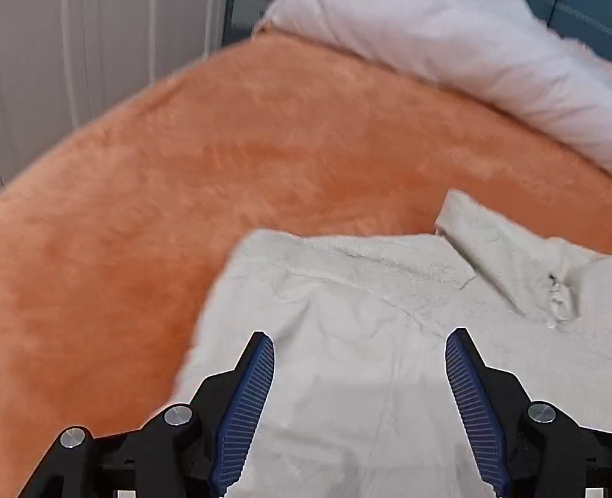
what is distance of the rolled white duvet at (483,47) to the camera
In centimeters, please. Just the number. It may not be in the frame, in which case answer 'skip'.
70.9

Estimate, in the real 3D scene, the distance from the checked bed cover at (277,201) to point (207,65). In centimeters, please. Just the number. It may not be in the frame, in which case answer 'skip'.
skip

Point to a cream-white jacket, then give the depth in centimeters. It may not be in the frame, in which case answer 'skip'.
(360,300), 31.2 cm

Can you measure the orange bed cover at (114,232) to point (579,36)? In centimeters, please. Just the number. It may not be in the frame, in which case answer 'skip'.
180.4

